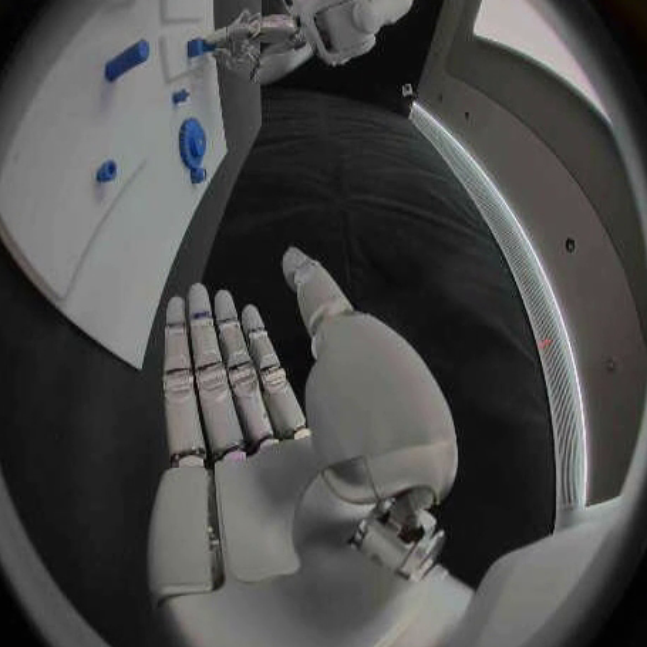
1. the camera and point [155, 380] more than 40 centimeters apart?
nope
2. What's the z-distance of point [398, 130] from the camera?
146.2 centimeters
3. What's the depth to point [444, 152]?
137.6 centimeters
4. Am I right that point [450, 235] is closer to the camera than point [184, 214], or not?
nope
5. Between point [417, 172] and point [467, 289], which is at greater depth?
point [417, 172]
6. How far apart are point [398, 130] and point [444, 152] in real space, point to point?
48.4 centimeters
